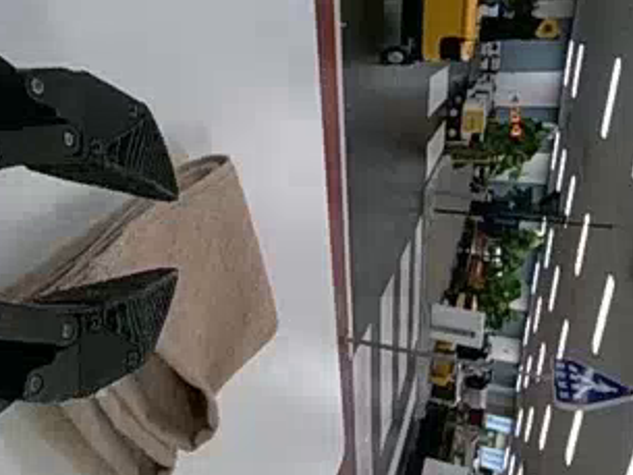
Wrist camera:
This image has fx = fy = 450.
For this photo, is point (623, 243) or point (497, 322) closer to the camera? Answer: Point (623, 243)
How far is point (461, 328) from where the picture was taken? Answer: Approximately 7.47 m
distance from camera to point (380, 430)? Answer: Approximately 5.37 m
Say the depth of point (418, 19). Answer: Approximately 3.74 m
Give me the range from the camera to point (418, 181). Answer: Approximately 6.13 m
